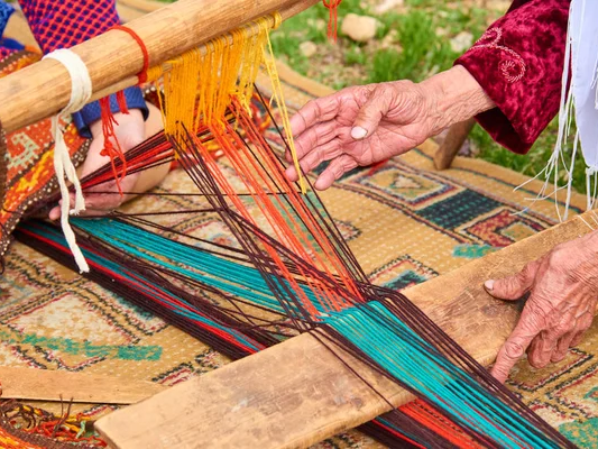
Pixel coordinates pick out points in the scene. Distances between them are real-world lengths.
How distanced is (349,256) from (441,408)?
1.29 feet

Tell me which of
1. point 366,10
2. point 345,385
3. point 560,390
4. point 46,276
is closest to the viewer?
point 345,385

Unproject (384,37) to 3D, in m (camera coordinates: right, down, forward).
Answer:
(0.37, -0.81, 4.02)

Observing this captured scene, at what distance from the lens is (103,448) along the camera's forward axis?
1.72 m

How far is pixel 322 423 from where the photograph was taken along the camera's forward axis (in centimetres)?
148

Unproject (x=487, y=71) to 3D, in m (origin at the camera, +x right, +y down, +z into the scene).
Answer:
(0.43, -0.35, 2.08)

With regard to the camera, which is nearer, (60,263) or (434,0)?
(60,263)

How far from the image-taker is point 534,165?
10.3ft

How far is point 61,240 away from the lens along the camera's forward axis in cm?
237

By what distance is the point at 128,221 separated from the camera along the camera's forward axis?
7.58 feet

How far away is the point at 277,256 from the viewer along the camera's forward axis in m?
1.79

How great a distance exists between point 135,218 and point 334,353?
2.84ft

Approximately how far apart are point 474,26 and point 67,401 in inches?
110

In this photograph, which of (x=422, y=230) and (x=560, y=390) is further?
(x=422, y=230)

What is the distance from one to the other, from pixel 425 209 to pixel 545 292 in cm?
92

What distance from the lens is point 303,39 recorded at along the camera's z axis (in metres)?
4.03

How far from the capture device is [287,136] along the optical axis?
6.37 ft

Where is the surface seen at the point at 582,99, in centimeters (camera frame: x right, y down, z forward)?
(63, -28, 206)

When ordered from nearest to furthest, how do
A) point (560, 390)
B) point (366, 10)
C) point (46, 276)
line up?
point (560, 390) → point (46, 276) → point (366, 10)

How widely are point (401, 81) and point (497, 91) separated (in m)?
0.24

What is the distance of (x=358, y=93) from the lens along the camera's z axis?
2011 millimetres

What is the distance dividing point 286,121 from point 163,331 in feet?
1.98
